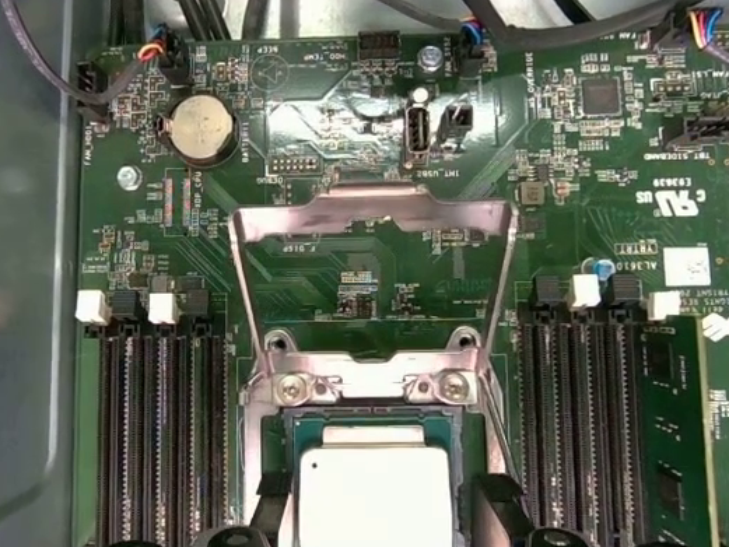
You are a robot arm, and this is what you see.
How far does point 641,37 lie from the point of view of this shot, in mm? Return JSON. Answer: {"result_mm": 172}
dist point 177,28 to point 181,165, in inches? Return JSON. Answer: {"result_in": 2.2}
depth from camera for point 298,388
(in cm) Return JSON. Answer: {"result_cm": 15.9}
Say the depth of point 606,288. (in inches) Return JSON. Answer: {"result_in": 6.1}
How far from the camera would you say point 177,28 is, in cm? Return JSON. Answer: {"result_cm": 18.9}
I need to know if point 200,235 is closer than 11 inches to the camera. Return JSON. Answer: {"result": true}
